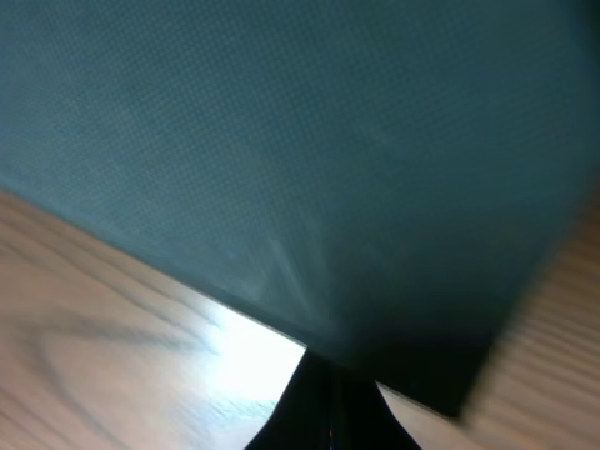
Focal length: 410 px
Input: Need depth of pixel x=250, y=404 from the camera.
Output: Pixel x=250, y=404 appears at a camera distance of 171 millimetres.
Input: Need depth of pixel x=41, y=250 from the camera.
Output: Pixel x=41, y=250 appears at a camera distance of 195 millimetres.
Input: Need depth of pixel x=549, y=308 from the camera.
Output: Pixel x=549, y=308 appears at a camera distance of 129 millimetres.
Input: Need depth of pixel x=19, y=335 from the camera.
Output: Pixel x=19, y=335 appears at a camera distance of 208 millimetres.
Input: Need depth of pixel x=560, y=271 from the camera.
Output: Pixel x=560, y=271 appears at a camera distance of 126 millimetres.
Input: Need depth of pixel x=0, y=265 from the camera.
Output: Pixel x=0, y=265 appears at a camera distance of 205 millimetres.
